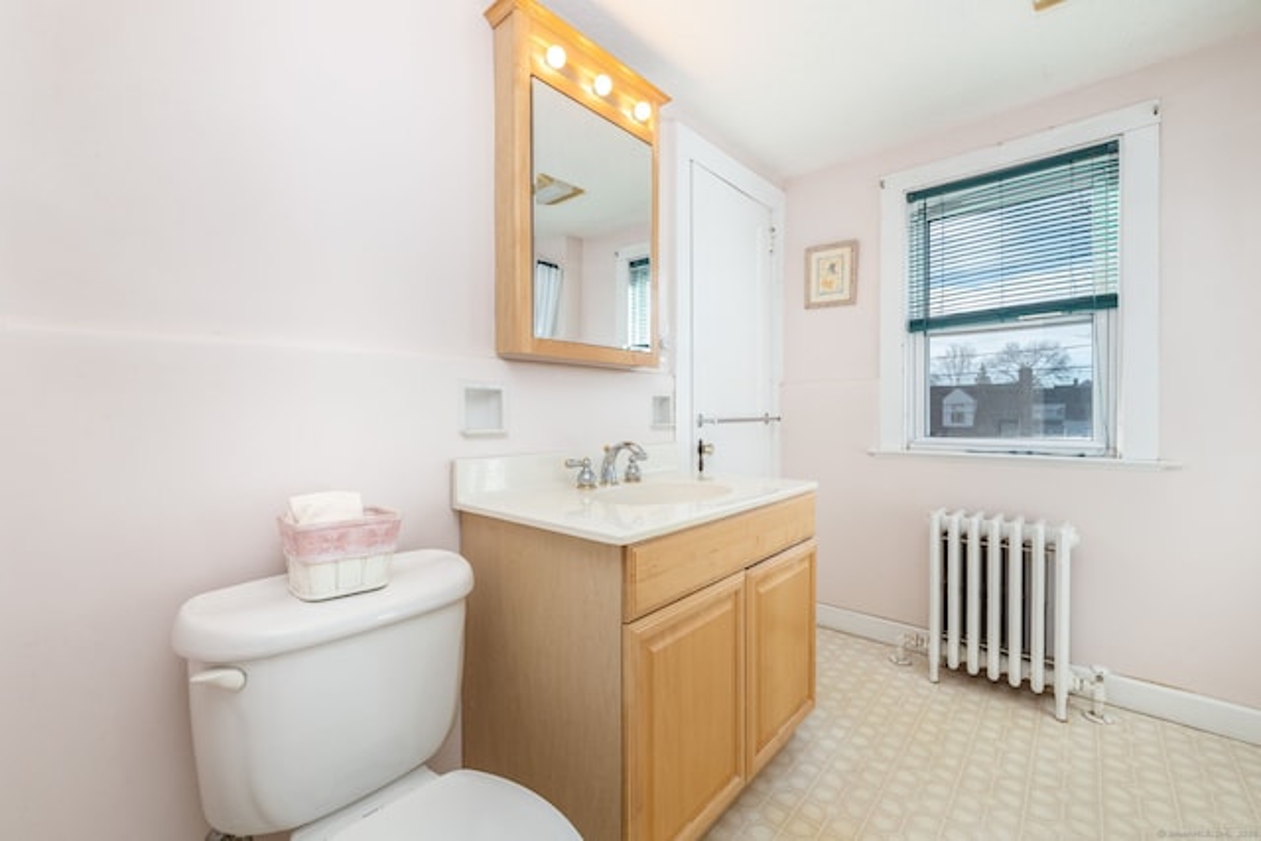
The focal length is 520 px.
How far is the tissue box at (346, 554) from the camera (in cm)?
87.4
